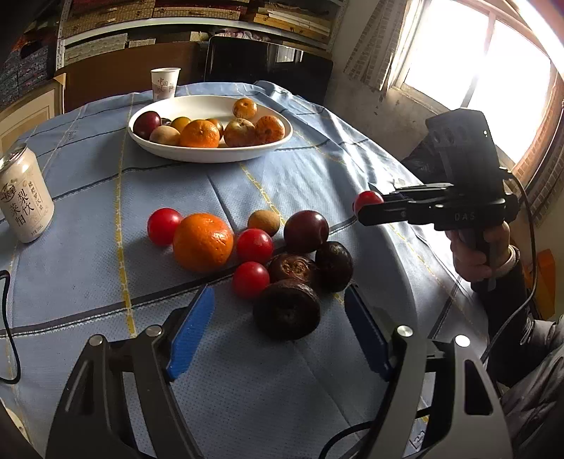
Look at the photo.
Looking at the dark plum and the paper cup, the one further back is the paper cup.
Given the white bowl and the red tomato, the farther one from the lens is the white bowl.
